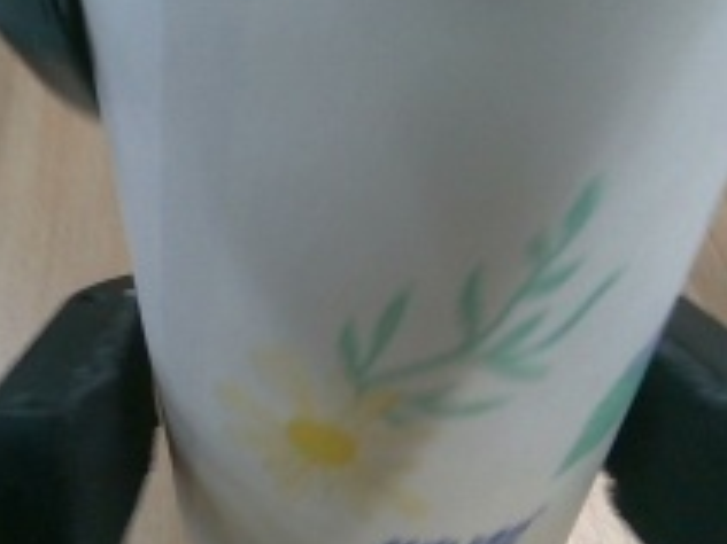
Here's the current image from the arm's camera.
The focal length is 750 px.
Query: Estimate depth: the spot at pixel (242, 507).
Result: 7.5 cm
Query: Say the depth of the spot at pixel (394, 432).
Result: 6.6 cm
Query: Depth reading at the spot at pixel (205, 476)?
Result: 7.6 cm
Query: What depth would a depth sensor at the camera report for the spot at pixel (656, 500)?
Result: 8.3 cm
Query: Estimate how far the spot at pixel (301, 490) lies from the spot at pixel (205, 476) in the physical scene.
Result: 1.2 cm
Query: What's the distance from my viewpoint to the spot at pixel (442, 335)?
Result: 6.0 cm
